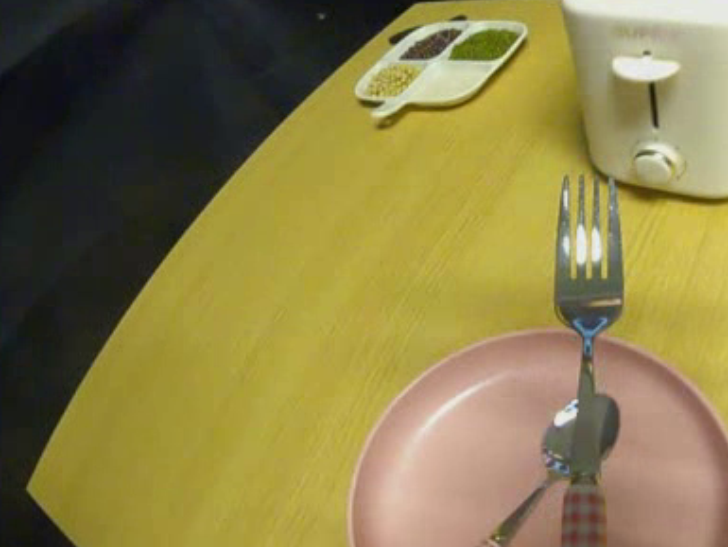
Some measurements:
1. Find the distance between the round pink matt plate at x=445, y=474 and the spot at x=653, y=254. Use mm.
About 202 mm.
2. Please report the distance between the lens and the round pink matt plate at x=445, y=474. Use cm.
Around 31.1 cm.
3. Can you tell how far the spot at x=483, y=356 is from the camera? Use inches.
The depth is 13.2 in.
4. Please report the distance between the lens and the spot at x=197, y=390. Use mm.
Roughly 457 mm.
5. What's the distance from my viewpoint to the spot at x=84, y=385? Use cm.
The depth is 54.0 cm.
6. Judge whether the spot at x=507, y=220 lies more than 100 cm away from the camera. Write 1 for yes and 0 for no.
0
